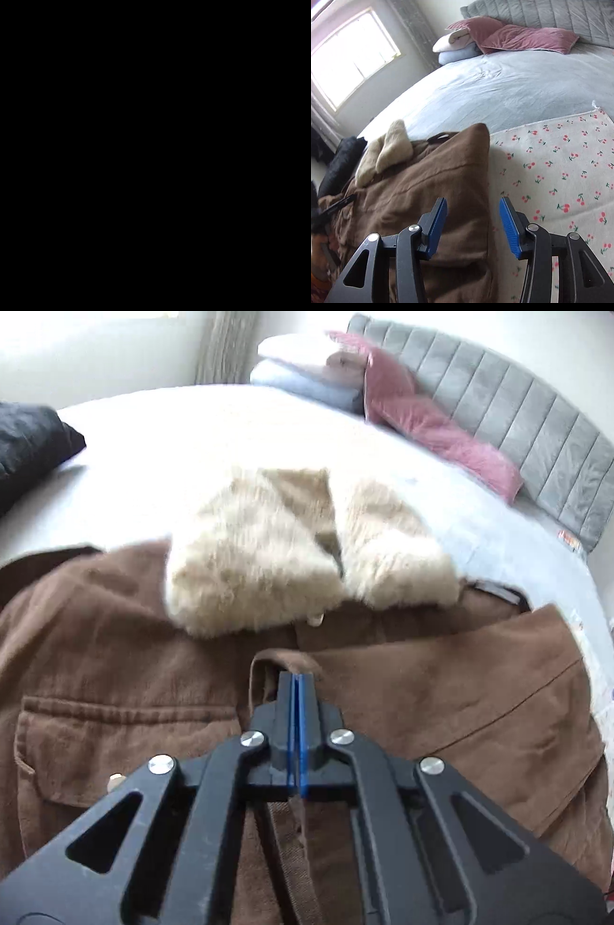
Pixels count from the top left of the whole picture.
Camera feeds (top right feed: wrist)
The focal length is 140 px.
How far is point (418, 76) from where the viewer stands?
2095mm

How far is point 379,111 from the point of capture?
1.96 metres

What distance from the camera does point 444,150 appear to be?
0.24 metres

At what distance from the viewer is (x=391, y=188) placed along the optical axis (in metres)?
0.27

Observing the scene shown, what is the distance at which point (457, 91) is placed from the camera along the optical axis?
56.7 centimetres

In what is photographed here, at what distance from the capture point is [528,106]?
31.2 cm

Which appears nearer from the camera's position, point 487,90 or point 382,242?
point 382,242

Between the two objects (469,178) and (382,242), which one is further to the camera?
(469,178)

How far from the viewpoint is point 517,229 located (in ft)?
0.23

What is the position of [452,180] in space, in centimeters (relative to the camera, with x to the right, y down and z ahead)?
(-1.3, 3.8, 18.6)

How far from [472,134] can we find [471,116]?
0.533 ft

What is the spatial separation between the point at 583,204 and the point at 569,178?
45 mm

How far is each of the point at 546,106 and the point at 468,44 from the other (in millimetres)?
1066

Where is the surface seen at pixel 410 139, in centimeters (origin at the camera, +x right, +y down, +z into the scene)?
(-17.1, -4.0, 45.1)

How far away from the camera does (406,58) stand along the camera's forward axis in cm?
186.0

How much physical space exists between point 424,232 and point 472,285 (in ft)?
0.39

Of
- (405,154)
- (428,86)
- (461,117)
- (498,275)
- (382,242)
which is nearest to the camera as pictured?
(382,242)

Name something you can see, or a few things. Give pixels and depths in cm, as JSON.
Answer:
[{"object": "pale grey-blue sheet", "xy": [520, 89], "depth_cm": 38.3}, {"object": "white cherry-print blanket", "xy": [578, 175], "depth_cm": 15.6}]
